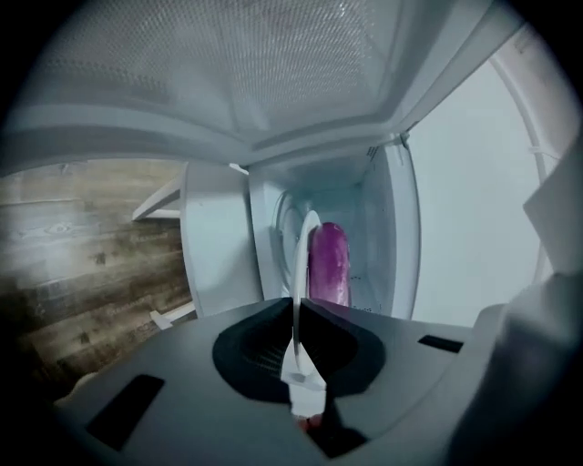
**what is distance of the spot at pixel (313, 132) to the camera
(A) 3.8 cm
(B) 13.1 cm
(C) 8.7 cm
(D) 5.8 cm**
(B)

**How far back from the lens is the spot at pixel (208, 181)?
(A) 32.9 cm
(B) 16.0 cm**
(B)

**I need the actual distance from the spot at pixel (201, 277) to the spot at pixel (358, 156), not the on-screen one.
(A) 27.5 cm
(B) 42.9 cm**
(A)

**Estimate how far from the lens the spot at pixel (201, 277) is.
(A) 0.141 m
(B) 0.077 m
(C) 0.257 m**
(A)

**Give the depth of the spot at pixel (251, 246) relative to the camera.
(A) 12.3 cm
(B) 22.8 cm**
(B)

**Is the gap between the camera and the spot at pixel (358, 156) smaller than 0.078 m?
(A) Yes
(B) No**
(B)

